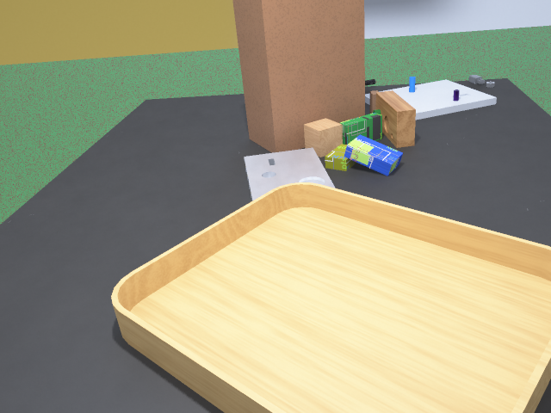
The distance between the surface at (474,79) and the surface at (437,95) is 152 mm.
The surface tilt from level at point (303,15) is 90°.
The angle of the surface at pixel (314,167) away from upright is 90°.
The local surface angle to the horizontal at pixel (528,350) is 0°.
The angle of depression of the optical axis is 28°.
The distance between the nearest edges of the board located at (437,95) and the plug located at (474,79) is 53 mm.
